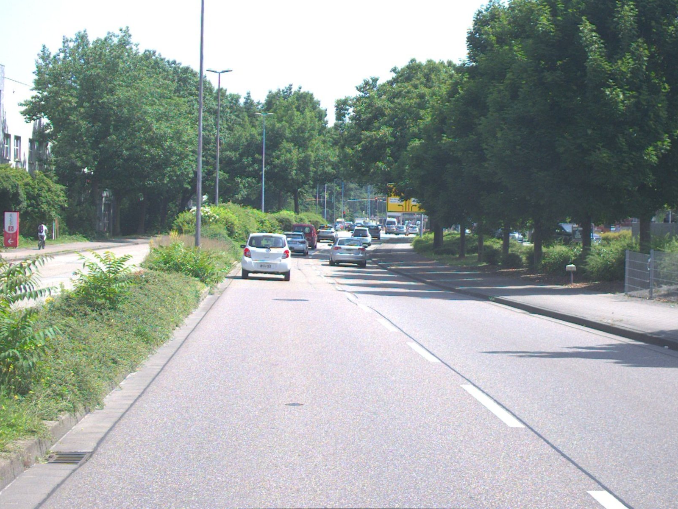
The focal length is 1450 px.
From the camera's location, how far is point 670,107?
121 ft

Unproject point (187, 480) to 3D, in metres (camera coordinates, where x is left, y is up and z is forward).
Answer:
(0.94, -1.39, 8.99)

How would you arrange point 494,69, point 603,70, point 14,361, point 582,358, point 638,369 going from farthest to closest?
point 494,69 > point 603,70 > point 582,358 > point 638,369 > point 14,361

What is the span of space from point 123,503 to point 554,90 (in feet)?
104

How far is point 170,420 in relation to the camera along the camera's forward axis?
467 inches

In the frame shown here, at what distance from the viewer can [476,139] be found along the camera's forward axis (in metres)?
47.2

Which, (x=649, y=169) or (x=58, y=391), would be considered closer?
(x=58, y=391)

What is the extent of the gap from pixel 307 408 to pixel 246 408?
0.56m

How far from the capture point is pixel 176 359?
17384 mm

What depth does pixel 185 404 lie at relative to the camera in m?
13.0

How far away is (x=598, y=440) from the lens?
11001 mm

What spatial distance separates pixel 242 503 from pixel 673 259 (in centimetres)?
2517

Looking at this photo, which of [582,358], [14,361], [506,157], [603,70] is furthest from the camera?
[506,157]

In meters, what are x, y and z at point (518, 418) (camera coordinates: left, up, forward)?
(-1.52, -1.37, 12.24)

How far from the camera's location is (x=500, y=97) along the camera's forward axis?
157 feet

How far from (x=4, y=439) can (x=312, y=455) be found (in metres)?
2.16

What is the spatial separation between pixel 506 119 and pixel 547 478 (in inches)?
1233

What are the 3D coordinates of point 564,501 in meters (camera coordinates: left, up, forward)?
(-1.31, -1.42, 8.44)

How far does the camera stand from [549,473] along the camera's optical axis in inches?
372

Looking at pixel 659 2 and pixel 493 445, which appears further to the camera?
pixel 659 2

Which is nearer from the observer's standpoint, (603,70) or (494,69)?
(603,70)

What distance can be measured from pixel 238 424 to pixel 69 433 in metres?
1.63

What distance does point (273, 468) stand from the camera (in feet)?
30.9
